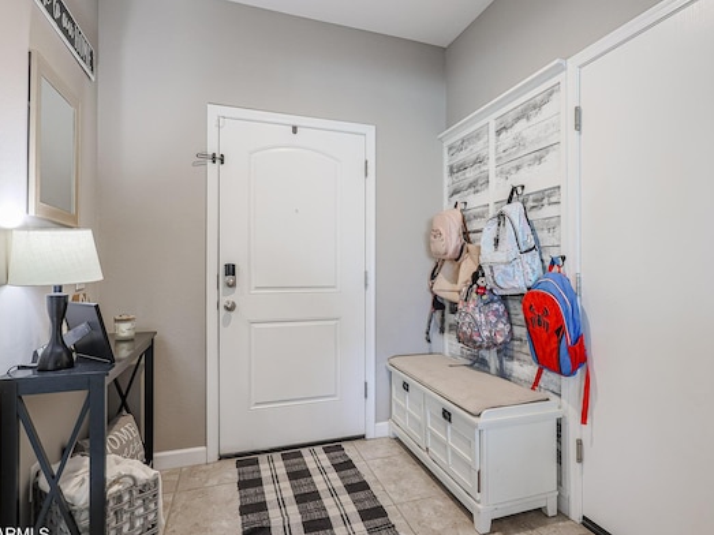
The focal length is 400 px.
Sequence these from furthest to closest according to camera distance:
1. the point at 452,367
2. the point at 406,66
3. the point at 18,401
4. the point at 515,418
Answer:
the point at 406,66
the point at 452,367
the point at 515,418
the point at 18,401

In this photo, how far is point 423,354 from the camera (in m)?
2.83

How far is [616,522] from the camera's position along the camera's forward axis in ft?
5.07

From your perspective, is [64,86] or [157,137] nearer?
[64,86]

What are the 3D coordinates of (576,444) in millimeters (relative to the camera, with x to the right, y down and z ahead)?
(980, 786, 1725)

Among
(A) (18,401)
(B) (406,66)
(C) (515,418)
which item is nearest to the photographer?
(A) (18,401)

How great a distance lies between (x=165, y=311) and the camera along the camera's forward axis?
7.85ft

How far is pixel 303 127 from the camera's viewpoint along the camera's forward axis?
2.63m

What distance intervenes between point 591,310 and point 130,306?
2.36m

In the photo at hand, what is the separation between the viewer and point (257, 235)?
2.54m

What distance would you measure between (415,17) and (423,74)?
15.4 inches

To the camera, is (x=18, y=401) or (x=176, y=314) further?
(x=176, y=314)

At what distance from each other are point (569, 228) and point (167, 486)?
238 centimetres

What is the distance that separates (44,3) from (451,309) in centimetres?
250

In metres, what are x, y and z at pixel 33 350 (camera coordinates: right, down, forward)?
(-1.19, 0.31, 1.60)

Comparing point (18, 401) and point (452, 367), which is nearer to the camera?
point (18, 401)

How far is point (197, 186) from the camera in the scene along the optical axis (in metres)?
2.44

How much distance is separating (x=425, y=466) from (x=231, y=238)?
1744 mm

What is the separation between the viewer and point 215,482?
220 cm

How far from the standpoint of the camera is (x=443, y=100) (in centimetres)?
291

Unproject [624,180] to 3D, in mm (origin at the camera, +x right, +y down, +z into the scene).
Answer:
(1056, -342, 1519)

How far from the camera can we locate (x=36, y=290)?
1613mm

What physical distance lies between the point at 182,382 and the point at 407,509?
1.43 metres
